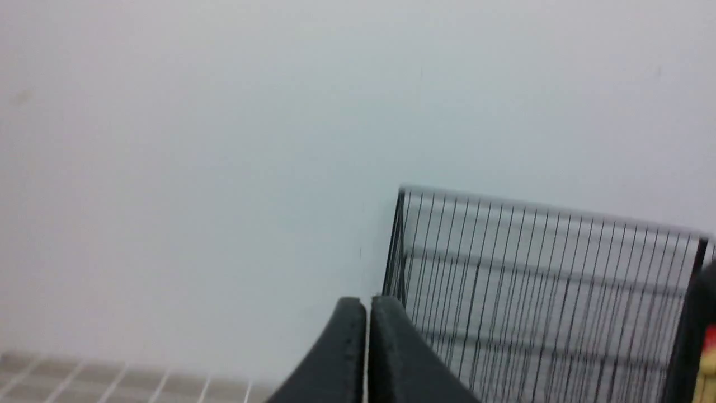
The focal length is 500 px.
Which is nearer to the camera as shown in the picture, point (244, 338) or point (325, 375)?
point (325, 375)

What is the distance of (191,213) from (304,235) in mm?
128

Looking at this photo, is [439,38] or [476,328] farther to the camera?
[476,328]

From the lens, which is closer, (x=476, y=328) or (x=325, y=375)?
(x=325, y=375)

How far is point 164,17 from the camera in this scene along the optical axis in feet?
1.712

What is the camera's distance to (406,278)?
60.3cm

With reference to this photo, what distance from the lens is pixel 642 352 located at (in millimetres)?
638

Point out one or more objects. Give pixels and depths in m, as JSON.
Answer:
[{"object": "rack", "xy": [536, 291], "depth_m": 0.616}]

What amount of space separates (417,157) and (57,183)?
0.397m

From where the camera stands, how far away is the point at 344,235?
58.8cm

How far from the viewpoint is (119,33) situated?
1.714 ft

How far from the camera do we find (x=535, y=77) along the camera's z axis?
0.561 metres

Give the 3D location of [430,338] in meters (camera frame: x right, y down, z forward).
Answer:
(0.086, 0.160, 0.618)

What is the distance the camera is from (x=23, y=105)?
53.3 cm

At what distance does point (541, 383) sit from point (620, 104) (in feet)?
1.145

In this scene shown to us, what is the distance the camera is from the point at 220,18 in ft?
1.723

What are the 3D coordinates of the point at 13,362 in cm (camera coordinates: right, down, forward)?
(-37.9, 17.0, 55.3)

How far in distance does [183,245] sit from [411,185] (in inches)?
10.62
